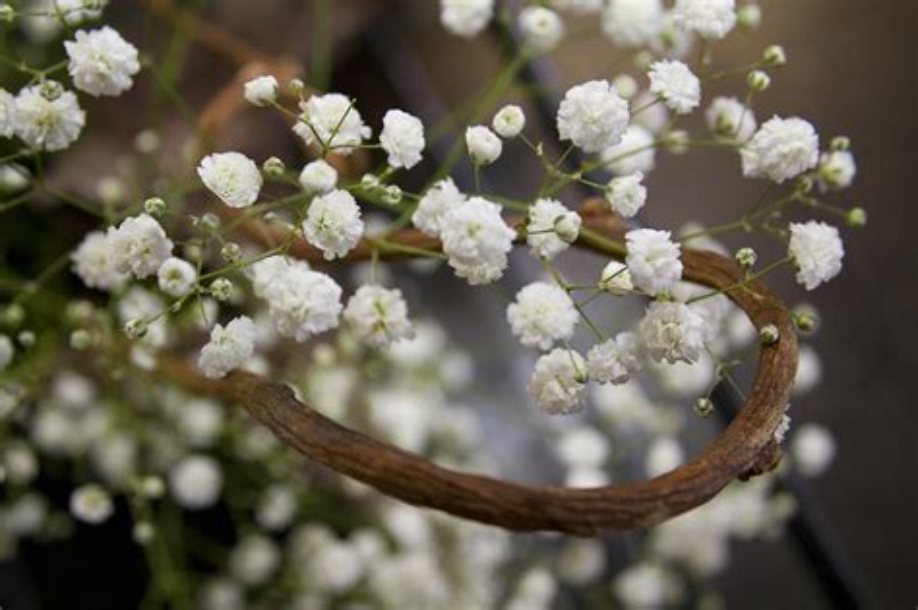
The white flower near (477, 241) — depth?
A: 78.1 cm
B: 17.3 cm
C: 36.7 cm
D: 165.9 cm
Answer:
B
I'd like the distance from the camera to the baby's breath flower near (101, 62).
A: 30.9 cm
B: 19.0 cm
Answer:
B
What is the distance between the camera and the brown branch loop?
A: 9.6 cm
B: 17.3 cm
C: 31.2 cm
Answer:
B
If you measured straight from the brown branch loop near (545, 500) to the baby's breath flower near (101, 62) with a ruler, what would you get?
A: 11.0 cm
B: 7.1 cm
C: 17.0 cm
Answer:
B
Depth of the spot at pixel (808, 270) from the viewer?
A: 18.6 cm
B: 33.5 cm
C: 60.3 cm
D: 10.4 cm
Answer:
A
